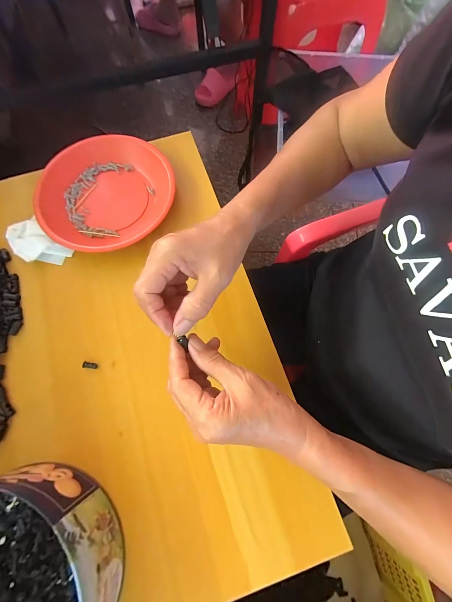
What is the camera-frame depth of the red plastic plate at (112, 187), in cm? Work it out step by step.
Opposite edges: (34, 194), (175, 194)
Real span parallel to the image plane ≈ 21.0 cm
Span in the image = 175 − 34 = 141 px
Focal length ≈ 260 px
Depth = focal length × real span ÷ span in the image = 260 × 21.0 ÷ 141 = 38.7 cm
